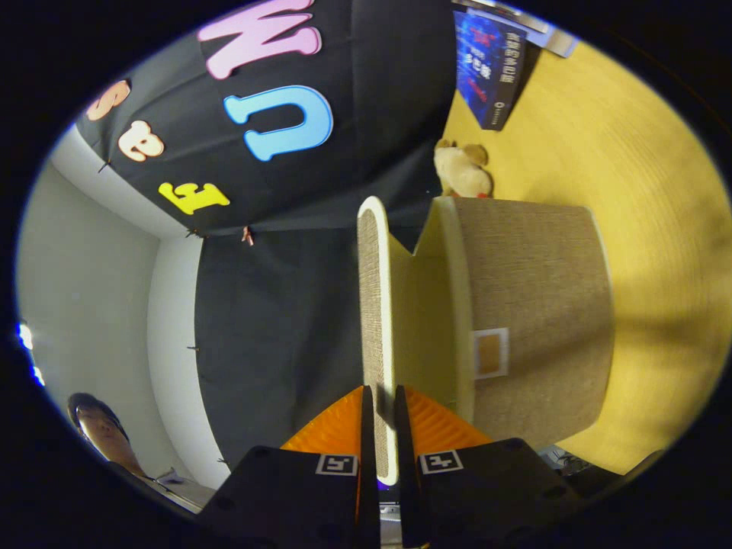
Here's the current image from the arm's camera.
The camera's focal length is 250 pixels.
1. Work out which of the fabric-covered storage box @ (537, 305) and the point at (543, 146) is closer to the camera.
fabric-covered storage box @ (537, 305)
